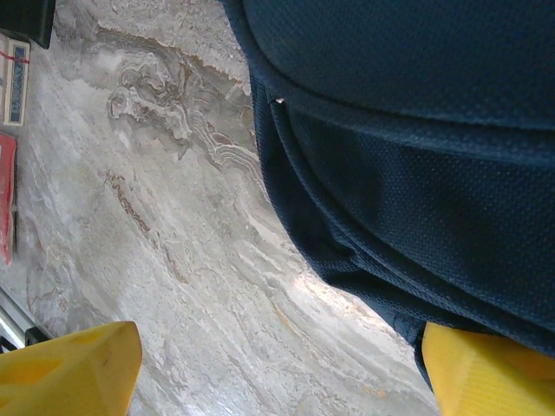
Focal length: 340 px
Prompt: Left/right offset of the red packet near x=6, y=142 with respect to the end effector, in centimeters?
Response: For the red packet near x=6, y=142: 32cm left.

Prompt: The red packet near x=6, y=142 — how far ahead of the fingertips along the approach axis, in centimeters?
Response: Approximately 32cm.

